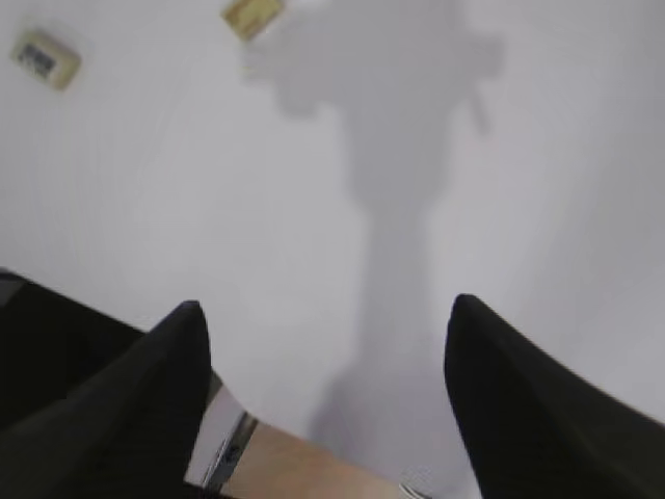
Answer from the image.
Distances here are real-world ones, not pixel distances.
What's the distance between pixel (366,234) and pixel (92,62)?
About 19.6 cm
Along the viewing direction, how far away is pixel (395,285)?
About 33.1 cm
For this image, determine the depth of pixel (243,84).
About 31.1 cm
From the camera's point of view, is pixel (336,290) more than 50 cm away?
No
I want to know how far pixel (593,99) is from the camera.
About 31.2 cm
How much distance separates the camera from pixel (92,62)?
About 30.9 cm
